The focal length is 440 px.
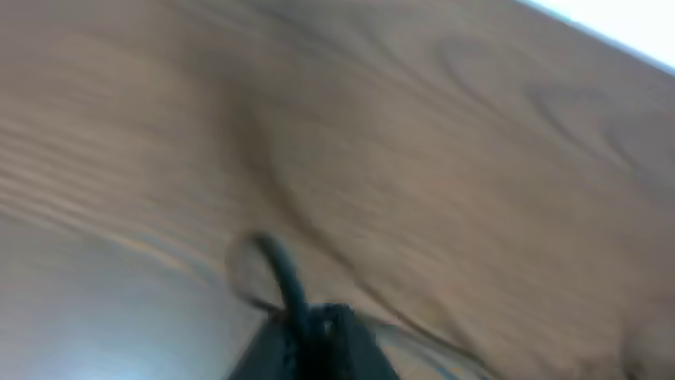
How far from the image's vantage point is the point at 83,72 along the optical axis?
0.32 m

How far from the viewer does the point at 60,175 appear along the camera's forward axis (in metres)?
0.30

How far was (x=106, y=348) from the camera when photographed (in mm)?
296

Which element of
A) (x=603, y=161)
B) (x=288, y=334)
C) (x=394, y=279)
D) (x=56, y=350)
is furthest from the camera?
(x=603, y=161)

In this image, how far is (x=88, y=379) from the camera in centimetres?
29.0

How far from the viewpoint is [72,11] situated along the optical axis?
0.32 metres

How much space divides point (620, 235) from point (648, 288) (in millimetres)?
59

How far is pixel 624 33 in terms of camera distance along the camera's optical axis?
18.86 inches

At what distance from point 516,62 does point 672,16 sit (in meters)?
0.16

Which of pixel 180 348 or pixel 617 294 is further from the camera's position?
pixel 617 294

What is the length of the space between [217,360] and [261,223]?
4.12 inches

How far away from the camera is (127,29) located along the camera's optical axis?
1.096 ft

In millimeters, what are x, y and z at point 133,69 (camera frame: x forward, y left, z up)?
(330, 159, 94)

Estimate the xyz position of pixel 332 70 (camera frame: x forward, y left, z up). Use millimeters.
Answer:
(382, 5, 104)

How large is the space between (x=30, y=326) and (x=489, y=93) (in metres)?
0.42

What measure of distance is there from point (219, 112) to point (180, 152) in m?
0.04

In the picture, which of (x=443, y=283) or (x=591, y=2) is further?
(x=591, y=2)

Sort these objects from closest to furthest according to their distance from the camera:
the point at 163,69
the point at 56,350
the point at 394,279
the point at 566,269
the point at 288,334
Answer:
the point at 288,334 < the point at 56,350 < the point at 163,69 < the point at 394,279 < the point at 566,269

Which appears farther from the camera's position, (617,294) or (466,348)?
(617,294)

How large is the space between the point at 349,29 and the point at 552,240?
27.3 centimetres

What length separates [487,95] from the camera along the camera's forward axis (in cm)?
42.7

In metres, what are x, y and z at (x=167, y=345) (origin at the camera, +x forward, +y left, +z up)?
(0.308, 0.122, -0.111)

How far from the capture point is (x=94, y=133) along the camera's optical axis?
0.32 meters
